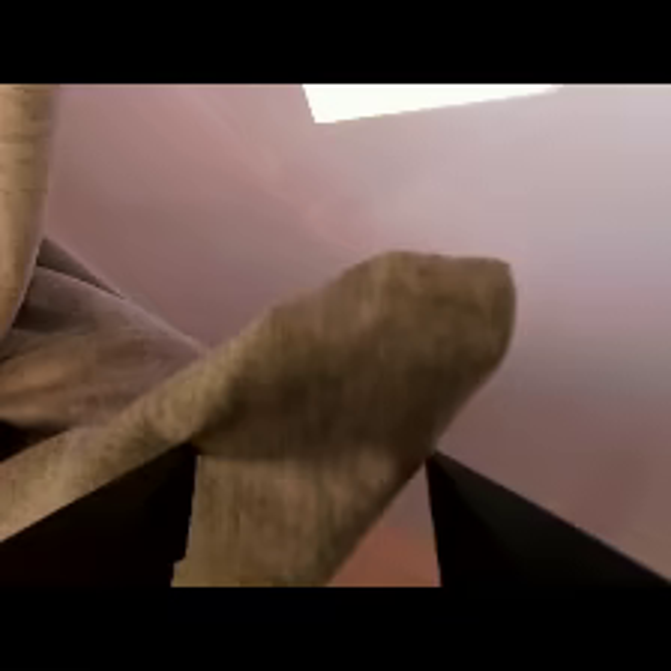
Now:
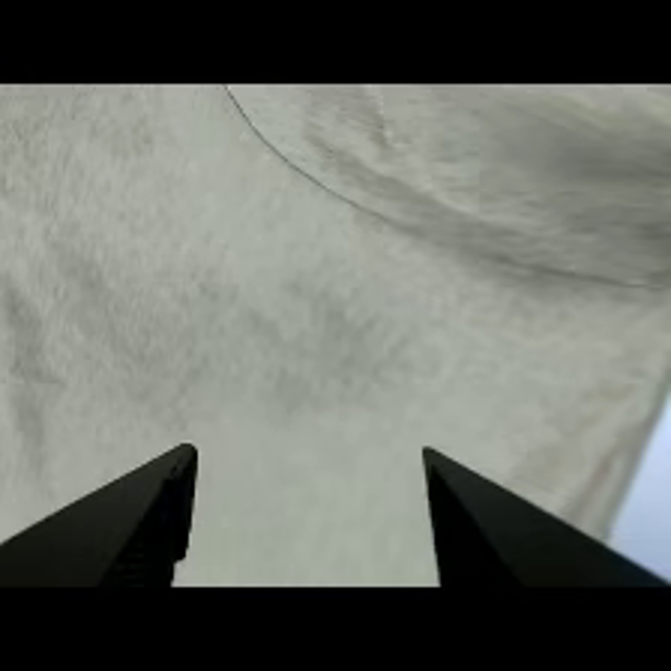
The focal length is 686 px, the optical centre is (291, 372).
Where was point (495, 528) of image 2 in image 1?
on the gripper
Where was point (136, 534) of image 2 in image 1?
on the gripper
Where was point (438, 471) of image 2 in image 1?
on the gripper
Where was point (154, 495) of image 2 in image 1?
on the gripper
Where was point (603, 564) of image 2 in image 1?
on the gripper
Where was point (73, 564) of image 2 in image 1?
on the gripper
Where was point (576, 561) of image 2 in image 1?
on the gripper
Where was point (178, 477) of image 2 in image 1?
on the gripper
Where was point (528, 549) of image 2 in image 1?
on the gripper
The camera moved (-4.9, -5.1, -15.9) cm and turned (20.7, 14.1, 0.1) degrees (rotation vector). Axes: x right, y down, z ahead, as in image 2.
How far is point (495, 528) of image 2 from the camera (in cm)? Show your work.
In image 1: it moves with the camera, so can't triangulate
Depth: about 12.1 cm
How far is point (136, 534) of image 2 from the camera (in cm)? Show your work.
In image 1: it moves with the camera, so can't triangulate
Depth: about 12.4 cm
